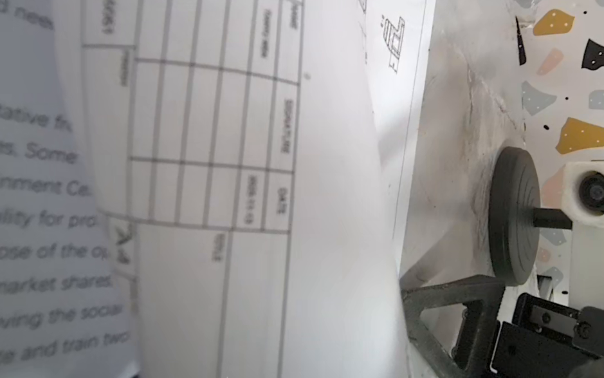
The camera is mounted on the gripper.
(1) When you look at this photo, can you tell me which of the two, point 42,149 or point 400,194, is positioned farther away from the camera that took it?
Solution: Point 400,194.
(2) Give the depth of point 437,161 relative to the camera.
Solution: 24.8 cm.
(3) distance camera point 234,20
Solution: 8.9 cm.
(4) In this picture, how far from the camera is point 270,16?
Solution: 9.2 cm.
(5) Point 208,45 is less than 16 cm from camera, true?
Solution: Yes.
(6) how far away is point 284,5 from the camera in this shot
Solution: 9.4 cm.
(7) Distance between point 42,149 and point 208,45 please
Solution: 4.1 cm.
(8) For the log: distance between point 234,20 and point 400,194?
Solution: 14.6 cm.
